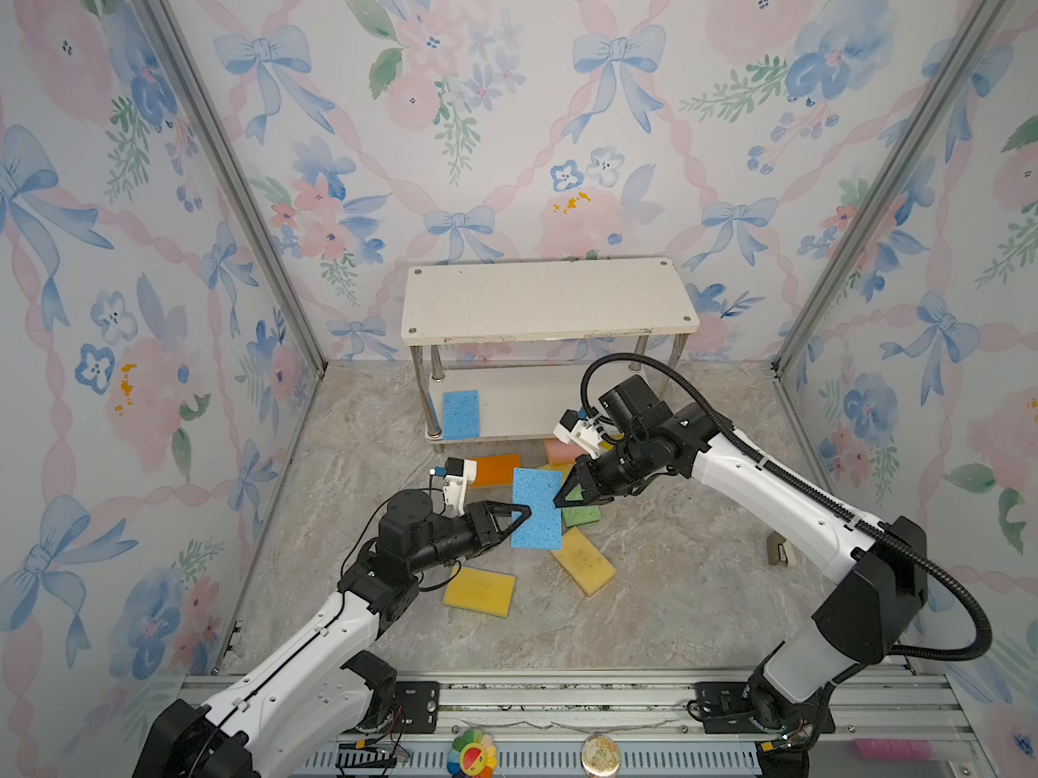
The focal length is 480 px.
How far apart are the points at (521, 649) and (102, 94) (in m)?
0.994
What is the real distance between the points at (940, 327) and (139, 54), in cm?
129.4
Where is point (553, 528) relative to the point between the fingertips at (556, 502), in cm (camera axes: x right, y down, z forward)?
-0.7, 3.5, -1.8
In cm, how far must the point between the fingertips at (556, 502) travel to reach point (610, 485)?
10.8
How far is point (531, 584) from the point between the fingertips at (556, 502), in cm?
22.1
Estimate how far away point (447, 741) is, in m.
0.723
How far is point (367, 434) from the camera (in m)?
1.093
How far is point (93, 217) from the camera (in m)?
0.600
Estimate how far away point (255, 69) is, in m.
0.775
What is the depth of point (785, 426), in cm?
111.7
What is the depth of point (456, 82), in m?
0.798
